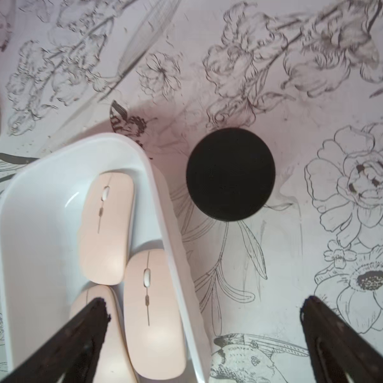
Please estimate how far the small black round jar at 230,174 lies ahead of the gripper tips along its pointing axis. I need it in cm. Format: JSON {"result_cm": 8.9}
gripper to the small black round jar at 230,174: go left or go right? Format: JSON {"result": "right"}
